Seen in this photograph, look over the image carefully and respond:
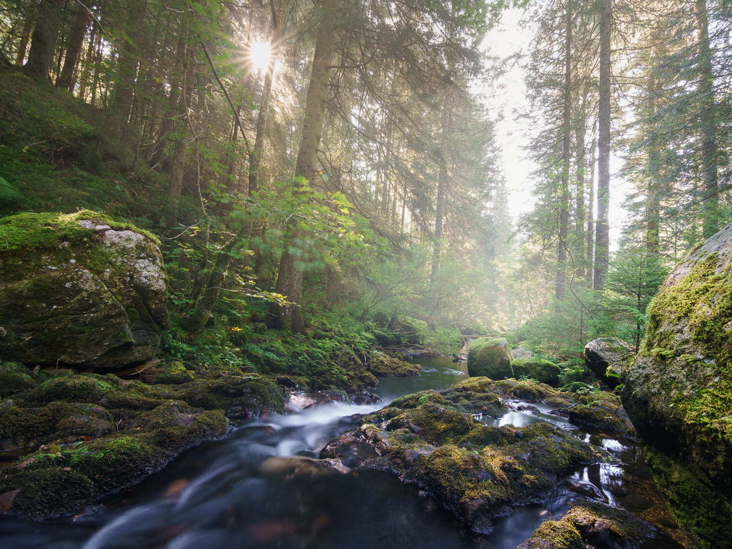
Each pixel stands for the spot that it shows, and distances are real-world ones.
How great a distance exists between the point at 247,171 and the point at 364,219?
13.5 ft

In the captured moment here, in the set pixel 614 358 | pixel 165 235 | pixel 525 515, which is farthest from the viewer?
pixel 165 235

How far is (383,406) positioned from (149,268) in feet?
15.8

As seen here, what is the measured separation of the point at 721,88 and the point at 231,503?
15097 mm

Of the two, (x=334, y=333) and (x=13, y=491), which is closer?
(x=13, y=491)

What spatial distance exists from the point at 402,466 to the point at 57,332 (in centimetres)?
443

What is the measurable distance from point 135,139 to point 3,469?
9350 mm

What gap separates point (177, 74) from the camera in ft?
15.6

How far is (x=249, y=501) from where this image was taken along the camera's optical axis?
3023 mm

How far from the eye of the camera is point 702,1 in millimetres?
10251

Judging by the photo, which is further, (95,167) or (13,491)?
(95,167)

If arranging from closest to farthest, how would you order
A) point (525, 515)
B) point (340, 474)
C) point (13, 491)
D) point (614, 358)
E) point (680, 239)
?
1. point (13, 491)
2. point (525, 515)
3. point (340, 474)
4. point (614, 358)
5. point (680, 239)

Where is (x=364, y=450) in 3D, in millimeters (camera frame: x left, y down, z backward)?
(-3, 2306, -3780)

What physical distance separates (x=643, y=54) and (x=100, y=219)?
1910 centimetres

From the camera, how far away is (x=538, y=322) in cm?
984

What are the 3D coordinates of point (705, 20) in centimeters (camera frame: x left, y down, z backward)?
(-1130, -843, -904)

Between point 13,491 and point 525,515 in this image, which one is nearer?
point 13,491

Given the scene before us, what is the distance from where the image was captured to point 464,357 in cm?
1206

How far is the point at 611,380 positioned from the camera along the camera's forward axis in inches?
241

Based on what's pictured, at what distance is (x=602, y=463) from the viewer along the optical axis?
343 cm

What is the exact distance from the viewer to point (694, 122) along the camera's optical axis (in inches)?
345

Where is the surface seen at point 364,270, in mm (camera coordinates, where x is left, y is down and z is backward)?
(-8, -142, -9220)

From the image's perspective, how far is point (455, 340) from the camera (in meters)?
12.9
